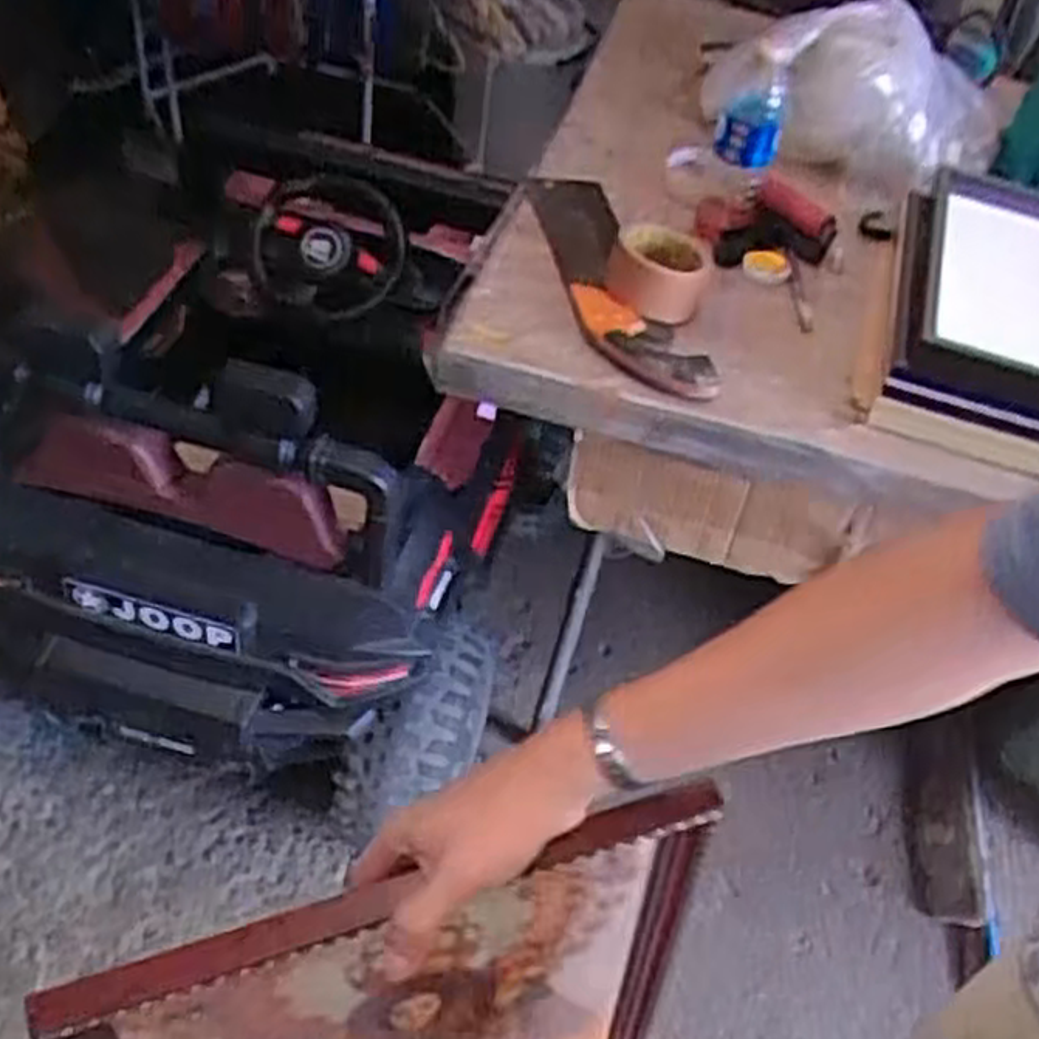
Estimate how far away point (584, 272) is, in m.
1.070
